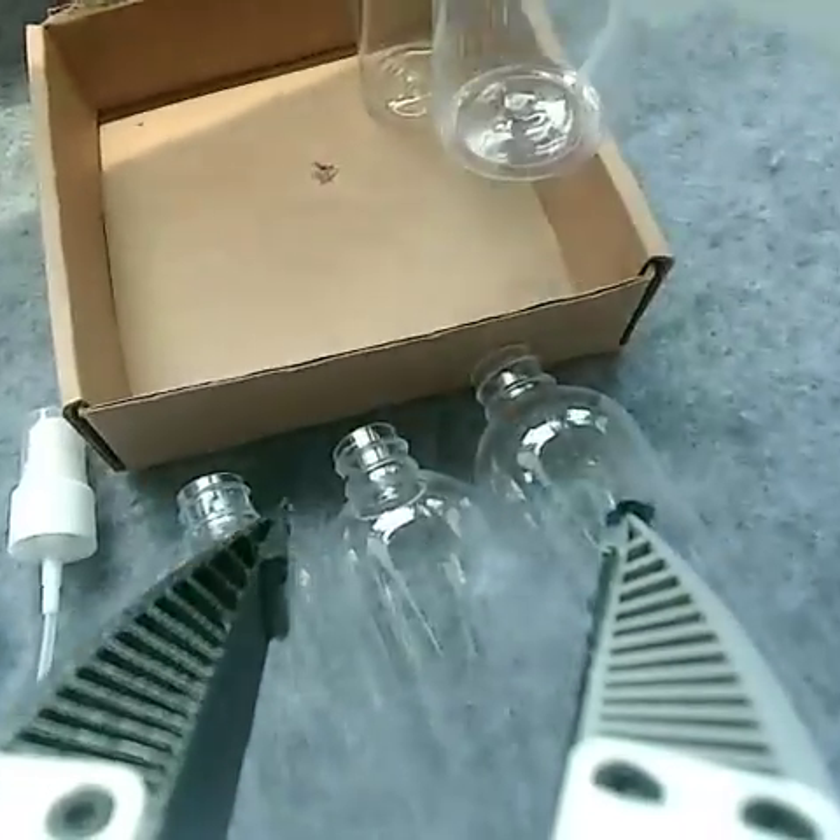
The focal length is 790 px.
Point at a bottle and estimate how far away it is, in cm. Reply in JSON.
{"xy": [569, 447], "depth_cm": 19.6}
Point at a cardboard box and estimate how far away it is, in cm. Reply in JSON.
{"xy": [273, 261], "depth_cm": 25.3}
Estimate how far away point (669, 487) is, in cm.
20.8
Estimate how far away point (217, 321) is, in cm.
24.6
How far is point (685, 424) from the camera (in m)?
0.215
